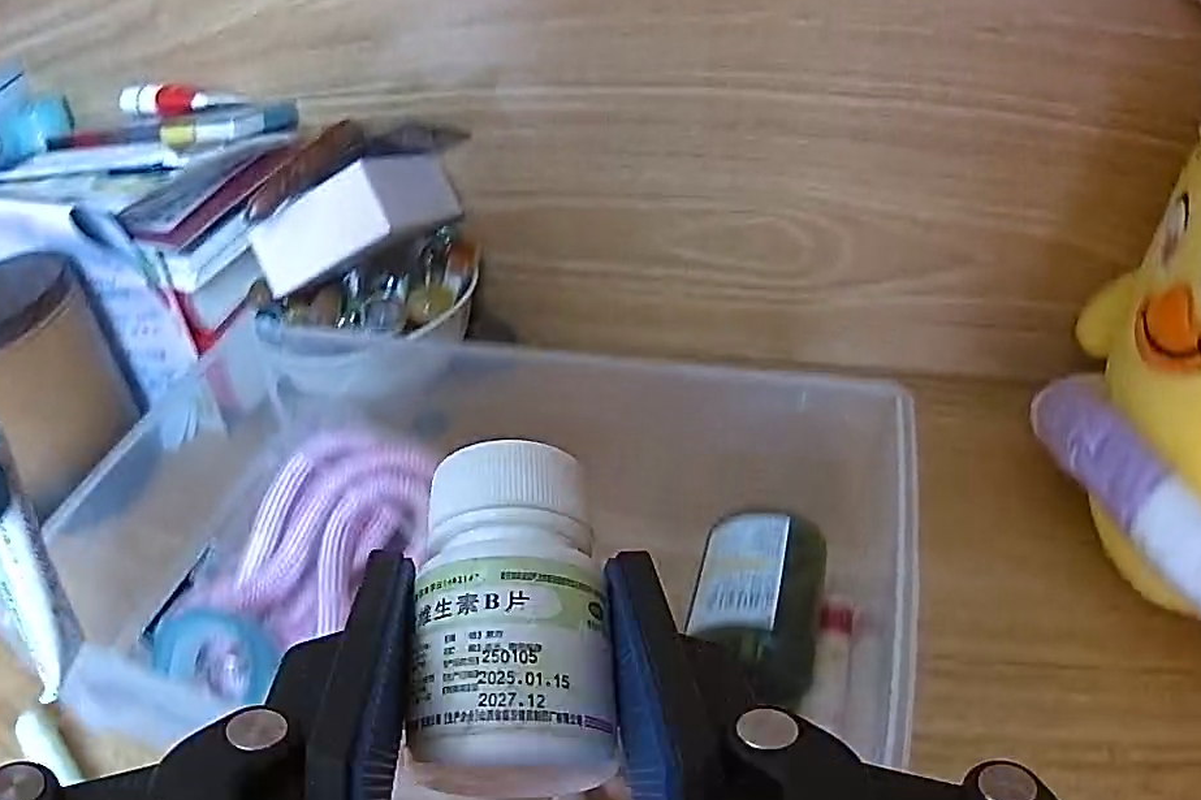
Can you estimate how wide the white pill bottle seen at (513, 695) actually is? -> 2.6 centimeters
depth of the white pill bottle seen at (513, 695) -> 9.4 centimeters
